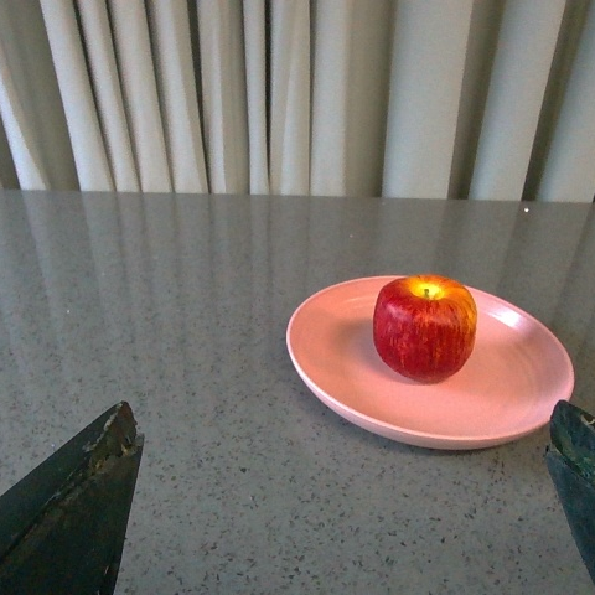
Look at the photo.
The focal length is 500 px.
| gripper tip distance to the plate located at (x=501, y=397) | 0.270 metres. |
| jaw tip to the apple distance | 0.223 metres. |
